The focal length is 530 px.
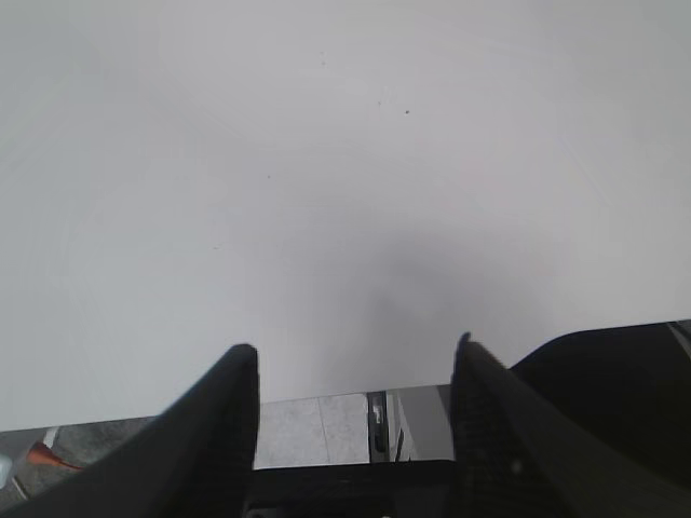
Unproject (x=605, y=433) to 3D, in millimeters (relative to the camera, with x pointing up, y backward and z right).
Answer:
(-109, -305, 147)

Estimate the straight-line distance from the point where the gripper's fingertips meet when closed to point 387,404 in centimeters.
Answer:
80.5

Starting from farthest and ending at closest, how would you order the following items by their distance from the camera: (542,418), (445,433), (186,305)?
1. (445,433)
2. (186,305)
3. (542,418)

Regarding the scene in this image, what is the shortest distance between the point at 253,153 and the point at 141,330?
0.389 feet

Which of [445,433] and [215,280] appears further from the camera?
[445,433]

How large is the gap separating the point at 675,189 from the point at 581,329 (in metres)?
0.09

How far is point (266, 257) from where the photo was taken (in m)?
0.29

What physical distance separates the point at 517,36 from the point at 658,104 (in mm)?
82

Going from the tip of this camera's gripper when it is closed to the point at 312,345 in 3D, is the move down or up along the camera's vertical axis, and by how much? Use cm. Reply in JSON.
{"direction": "down", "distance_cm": 2.8}

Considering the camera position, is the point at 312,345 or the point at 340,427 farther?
the point at 340,427

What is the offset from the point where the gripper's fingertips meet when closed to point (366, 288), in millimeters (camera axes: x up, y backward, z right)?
(5, -176, 9)

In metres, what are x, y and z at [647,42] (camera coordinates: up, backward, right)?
(0.101, -0.271, 0.152)

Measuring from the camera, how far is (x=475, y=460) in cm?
10.3

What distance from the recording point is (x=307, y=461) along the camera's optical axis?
0.97 meters

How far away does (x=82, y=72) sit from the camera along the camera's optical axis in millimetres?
273

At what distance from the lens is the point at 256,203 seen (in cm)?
28.7

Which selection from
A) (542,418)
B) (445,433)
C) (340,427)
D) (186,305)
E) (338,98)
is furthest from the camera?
(340,427)

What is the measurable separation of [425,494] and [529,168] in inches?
7.41

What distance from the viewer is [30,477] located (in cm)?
96.3

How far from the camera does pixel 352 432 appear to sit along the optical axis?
0.95m

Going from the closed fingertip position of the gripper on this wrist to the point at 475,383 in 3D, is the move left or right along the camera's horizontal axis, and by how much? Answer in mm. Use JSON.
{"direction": "right", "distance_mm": 22}

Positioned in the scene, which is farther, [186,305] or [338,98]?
[186,305]

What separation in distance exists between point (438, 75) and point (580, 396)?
197 mm

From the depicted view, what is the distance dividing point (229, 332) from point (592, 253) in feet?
0.68

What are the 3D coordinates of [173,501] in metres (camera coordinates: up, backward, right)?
(-0.032, -0.066, -0.021)

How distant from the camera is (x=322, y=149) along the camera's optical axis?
0.922ft

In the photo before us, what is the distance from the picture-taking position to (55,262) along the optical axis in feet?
0.96
